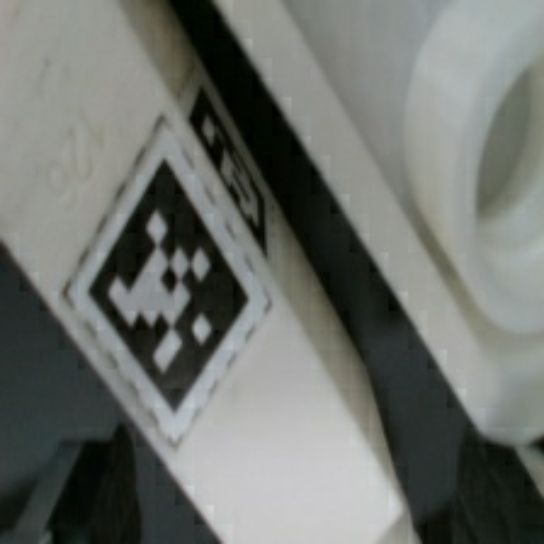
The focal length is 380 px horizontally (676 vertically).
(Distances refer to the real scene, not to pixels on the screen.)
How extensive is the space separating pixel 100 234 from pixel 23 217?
0.040 ft

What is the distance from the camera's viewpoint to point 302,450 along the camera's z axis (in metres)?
0.076

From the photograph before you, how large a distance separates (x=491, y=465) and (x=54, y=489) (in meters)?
0.081

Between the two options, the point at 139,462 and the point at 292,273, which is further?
the point at 139,462

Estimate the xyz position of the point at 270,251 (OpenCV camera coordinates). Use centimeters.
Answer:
(-0.1, -0.2, 7.4)

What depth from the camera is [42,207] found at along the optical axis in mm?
63

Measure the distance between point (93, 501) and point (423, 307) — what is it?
64 mm

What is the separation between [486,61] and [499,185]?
33 millimetres

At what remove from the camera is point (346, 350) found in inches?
3.77

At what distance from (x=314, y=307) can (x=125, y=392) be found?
4.0 centimetres

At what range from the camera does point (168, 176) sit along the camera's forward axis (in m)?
0.063

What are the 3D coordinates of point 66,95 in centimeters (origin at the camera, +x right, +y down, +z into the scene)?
(-3.2, -1.5, 5.9)

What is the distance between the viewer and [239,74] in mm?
89

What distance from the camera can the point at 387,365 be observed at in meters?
0.109

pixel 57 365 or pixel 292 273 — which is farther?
pixel 57 365

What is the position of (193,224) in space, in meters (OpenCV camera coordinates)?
(-0.014, -0.004, 0.065)

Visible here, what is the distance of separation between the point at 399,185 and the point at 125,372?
0.223 ft

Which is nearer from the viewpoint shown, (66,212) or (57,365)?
(66,212)

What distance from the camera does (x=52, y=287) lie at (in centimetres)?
6.6

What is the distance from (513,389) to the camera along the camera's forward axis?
7.8 cm

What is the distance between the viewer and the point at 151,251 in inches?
2.60
